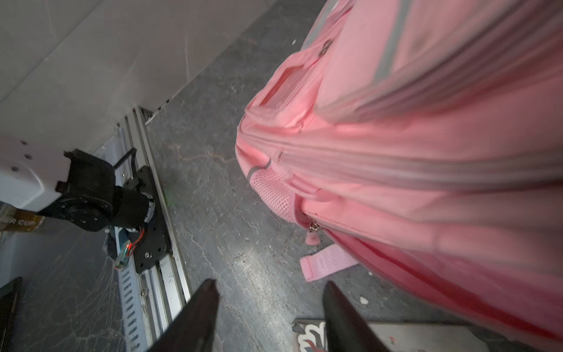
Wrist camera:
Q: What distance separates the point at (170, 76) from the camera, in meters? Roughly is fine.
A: 0.54 meters
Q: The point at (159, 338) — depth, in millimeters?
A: 63 millimeters
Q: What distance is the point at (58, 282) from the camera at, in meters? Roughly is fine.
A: 0.41 meters
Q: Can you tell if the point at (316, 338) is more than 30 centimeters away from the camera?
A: no
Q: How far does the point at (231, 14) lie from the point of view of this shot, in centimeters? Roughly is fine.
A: 52 centimeters
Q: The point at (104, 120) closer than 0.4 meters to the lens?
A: no
